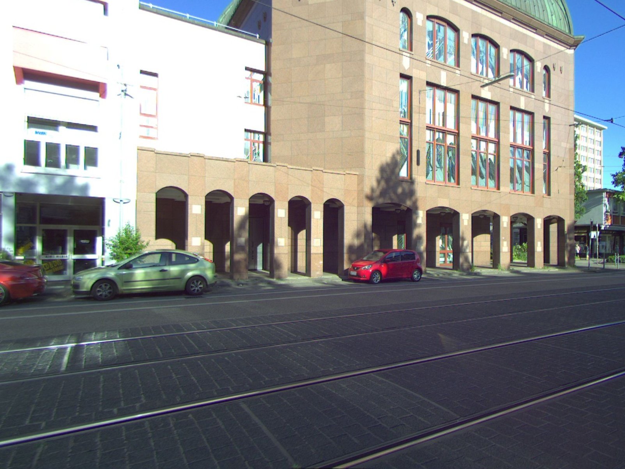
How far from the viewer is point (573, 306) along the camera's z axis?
8923mm

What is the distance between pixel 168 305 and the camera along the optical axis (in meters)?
12.0

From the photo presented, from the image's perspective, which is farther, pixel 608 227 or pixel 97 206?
pixel 608 227

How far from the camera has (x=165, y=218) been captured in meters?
19.0

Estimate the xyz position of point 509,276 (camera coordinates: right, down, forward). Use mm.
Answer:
(10277, 2115, 19454)

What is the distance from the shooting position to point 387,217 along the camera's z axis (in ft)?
77.5

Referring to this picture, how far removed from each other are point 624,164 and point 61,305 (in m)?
54.9

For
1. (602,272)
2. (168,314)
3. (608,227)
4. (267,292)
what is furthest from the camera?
(608,227)

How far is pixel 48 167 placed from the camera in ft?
49.0

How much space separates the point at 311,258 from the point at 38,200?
10.3 meters

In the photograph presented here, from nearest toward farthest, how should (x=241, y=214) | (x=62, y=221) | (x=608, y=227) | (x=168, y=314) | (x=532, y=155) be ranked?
1. (x=168, y=314)
2. (x=241, y=214)
3. (x=62, y=221)
4. (x=532, y=155)
5. (x=608, y=227)

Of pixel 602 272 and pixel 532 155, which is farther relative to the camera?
pixel 532 155

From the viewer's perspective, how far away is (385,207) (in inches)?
890

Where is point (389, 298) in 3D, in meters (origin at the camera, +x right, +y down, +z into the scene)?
(2.34, 1.87, 11.49)

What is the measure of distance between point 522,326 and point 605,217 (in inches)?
1938

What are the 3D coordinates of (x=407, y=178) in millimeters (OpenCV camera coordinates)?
(5204, -2929, 20722)

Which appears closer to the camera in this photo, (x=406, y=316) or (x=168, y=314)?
(x=406, y=316)

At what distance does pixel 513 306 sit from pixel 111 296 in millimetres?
11255

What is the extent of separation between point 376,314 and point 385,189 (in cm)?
1222

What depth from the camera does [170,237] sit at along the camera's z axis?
62.6 feet

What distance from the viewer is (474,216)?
27.4m

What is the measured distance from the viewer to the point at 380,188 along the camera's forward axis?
19653 mm

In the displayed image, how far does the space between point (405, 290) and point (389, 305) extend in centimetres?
354
